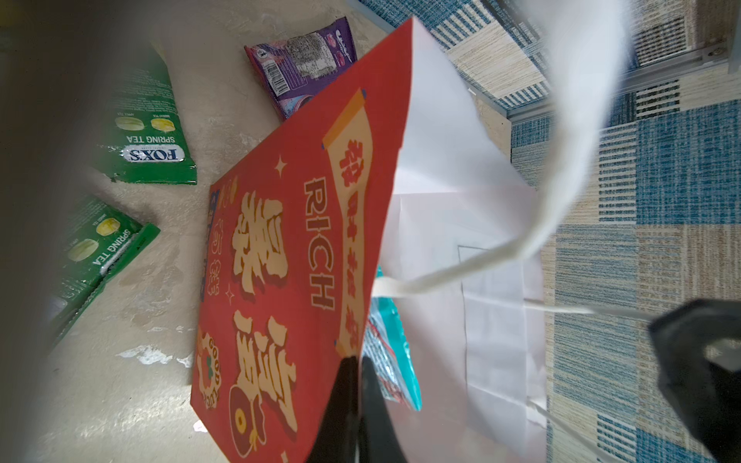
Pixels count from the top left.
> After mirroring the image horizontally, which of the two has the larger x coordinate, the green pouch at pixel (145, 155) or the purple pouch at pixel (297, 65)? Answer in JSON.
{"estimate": "the green pouch"}
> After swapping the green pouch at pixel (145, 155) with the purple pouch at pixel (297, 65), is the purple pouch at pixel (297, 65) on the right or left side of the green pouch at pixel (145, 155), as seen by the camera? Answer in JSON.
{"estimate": "left"}
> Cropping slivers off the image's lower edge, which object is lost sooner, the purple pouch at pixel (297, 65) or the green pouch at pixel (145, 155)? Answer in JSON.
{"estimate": "the green pouch"}
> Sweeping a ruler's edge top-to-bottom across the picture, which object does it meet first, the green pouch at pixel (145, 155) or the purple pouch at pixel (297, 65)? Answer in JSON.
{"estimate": "the purple pouch"}
